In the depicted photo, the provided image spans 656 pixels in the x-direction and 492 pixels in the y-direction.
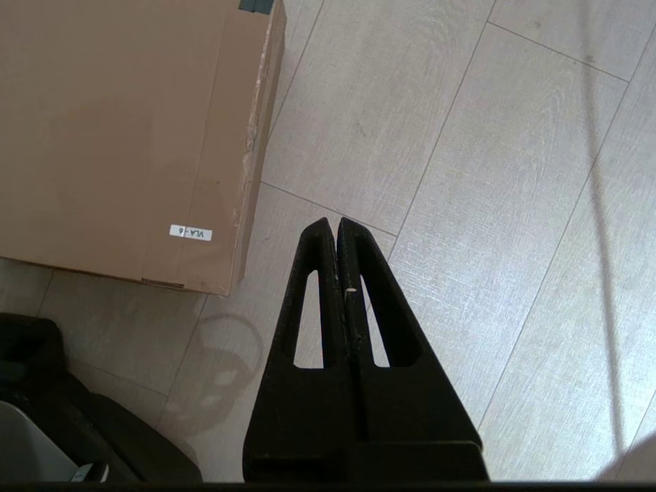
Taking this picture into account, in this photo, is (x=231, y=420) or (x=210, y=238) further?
(x=231, y=420)

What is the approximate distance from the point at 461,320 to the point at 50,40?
0.626 m

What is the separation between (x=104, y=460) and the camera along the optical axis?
1.363 ft

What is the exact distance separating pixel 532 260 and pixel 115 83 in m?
0.603

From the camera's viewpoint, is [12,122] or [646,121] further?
[646,121]

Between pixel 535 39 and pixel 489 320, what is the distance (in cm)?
40.9

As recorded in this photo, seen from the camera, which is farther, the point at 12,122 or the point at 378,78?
the point at 378,78

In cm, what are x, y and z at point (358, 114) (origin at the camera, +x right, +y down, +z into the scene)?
(4.1, -18.6, 62.8)

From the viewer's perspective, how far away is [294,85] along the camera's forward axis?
0.614 meters

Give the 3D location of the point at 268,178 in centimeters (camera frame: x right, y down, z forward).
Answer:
(-8.5, -9.7, 62.4)

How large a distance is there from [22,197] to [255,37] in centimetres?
28.8

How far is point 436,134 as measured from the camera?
642mm

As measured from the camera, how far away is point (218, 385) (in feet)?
2.070

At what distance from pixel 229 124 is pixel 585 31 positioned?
0.538 meters

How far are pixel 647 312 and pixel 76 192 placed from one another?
2.639ft

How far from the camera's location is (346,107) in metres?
0.625

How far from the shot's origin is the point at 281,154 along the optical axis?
62.3 centimetres

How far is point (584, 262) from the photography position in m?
0.683

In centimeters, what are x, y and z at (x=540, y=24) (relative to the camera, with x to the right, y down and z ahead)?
(29.7, -31.1, 63.7)

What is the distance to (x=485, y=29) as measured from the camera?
632mm

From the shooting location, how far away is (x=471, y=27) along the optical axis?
62.8 centimetres
